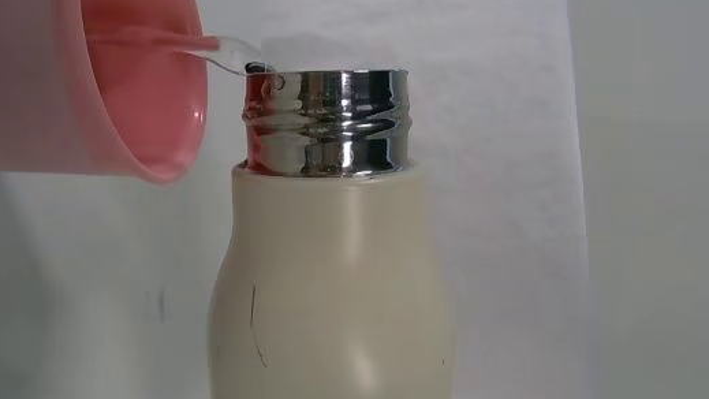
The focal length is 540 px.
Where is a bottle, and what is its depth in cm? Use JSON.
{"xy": [334, 329], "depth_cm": 11.9}
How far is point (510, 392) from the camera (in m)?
0.467
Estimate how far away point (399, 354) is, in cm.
12.4
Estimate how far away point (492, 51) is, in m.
0.535
